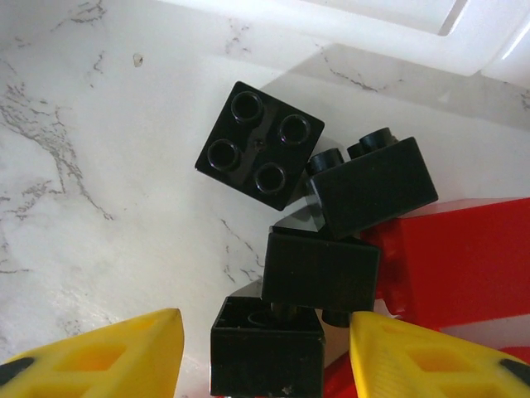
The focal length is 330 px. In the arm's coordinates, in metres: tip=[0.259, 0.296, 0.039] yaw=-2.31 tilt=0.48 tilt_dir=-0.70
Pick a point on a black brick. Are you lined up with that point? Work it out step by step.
Black brick: at (267, 343)
Where the gripper would land: (266, 327)
Gap right in the picture ≈ 0.001 m
Gap up in the picture ≈ -0.004 m
Picture right, in the arm's axes = (cos(yaw), sin(yaw)) = (cos(-2.31), sin(-2.31)) = (-0.674, -0.739)
Picture up, in the arm's axes = (-sin(yaw), cos(yaw)) = (0.739, -0.674)
Move = gap right * picture right + gap up * picture up = 0.001 * (-0.674, -0.739) + (-0.004) * (0.739, -0.674) = (-0.004, 0.002) m
New position = tip + move = (0.259, 0.296) + (-0.004, 0.002) = (0.255, 0.298) m
Distance to move = sqrt((-0.004)^2 + 0.002^2) = 0.004 m
Lined up (within 0.02 m)? 0.004 < 0.02, so yes
